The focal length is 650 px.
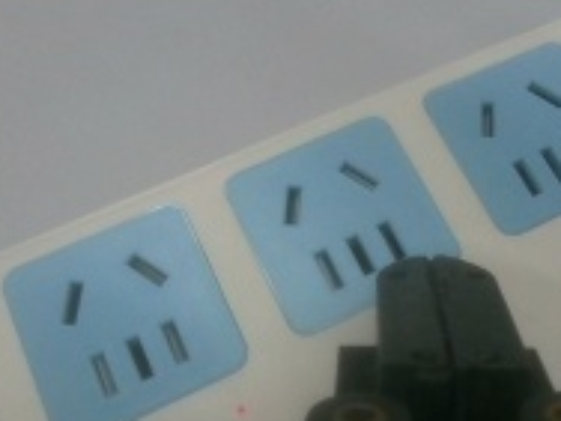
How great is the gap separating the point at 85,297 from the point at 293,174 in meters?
0.043

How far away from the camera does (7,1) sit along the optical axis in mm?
185

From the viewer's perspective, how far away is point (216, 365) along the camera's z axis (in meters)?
0.111

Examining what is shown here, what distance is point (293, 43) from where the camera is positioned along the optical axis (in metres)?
0.173

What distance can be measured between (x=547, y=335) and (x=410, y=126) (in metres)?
0.047

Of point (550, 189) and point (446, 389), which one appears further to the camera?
point (550, 189)

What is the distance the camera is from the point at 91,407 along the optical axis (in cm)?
11.0

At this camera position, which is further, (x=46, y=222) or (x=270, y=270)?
(x=46, y=222)

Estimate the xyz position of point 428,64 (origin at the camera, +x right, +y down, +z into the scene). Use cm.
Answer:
(3.8, -3.8, 16.7)

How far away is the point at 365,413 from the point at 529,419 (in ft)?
0.058

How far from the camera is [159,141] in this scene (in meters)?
0.164

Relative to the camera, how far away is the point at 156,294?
116 mm

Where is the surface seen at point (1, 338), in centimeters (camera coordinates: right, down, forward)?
(-4.7, 2.2, 11.6)

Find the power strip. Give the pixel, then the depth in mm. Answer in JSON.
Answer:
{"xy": [186, 315], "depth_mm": 114}

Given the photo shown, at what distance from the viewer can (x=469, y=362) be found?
7.2cm

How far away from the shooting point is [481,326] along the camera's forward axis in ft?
0.256

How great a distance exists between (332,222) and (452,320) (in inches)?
1.70

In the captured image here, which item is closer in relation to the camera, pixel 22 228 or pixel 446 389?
pixel 446 389
